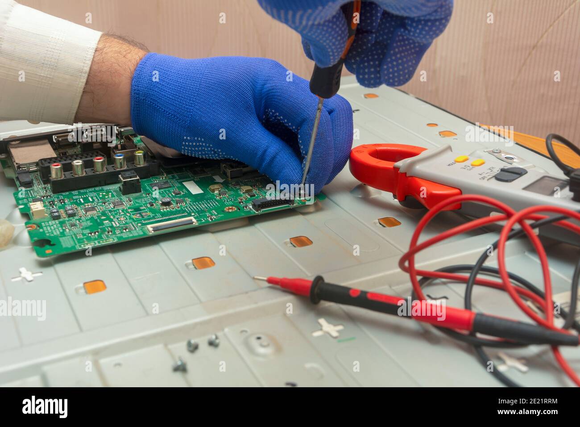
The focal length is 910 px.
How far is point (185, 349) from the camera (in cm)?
49.1
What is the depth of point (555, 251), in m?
0.570
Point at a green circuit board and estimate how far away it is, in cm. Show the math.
Position in the image: (141, 208)
Opposite edges: (27, 222), (310, 201)
Size in the image = √((310 − 27)² + (222 − 201)²) = 284 px
Real size ≈ 18.8 cm
Depth = focal length × real size / size in the image = 910 × 18.8 / 284 = 60.2 cm
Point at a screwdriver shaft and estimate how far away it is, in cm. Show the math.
Position in the image: (311, 146)
Opposite edges: (301, 195), (322, 98)
Size in the image = √((322 − 301)² + (195 − 98)²) = 99 px
Real size ≈ 6.8 cm
Depth = focal length × real size / size in the image = 910 × 6.8 / 99 = 62.5 cm
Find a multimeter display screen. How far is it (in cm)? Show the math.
Position in the image: (547, 185)
Opposite edges: (524, 188), (567, 183)
Size in the image = √((567 − 524)² + (188 − 183)²) = 43 px
Real size ≈ 2.7 cm
Depth = focal length × real size / size in the image = 910 × 2.7 / 43 = 57.1 cm
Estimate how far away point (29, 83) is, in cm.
63.5
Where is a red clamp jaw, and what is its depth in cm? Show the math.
Position in the image: (394, 180)
Opposite edges: (350, 152), (460, 206)
Size in the image = √((460 − 350)² + (206 − 152)²) = 123 px
Real size ≈ 8.4 cm
Depth = focal length × real size / size in the image = 910 × 8.4 / 123 = 62.1 cm
